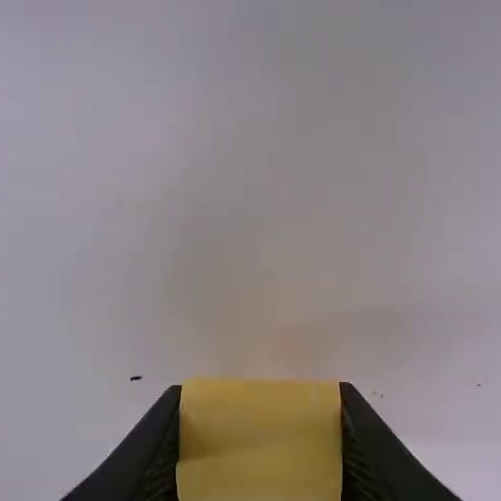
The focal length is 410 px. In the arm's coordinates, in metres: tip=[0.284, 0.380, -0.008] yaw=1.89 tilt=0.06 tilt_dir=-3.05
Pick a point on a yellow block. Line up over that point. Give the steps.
Yellow block: at (259, 441)
Where the gripper would land: (265, 407)
Offset right in the image ~ -0.001 m
Offset up in the image ~ 0.004 m
Image right, in the arm's axes = (cos(yaw), sin(yaw)) = (cos(1.89), sin(1.89)) = (-0.314, 0.949)
Image up, in the arm's axes = (-sin(yaw), cos(yaw)) = (-0.949, -0.314)
Move = offset right * image right + offset up * image up = -0.001 * (-0.314, 0.949) + 0.004 * (-0.949, -0.314) = (-0.003, -0.002) m
New position = tip + move = (0.284, 0.380) + (-0.003, -0.002) = (0.281, 0.378) m
Length of the move = sqrt((-0.003)**2 + (-0.002)**2) = 0.004 m
Lined up before the move (within 0.02 m)? 0.004 < 0.02, so yes
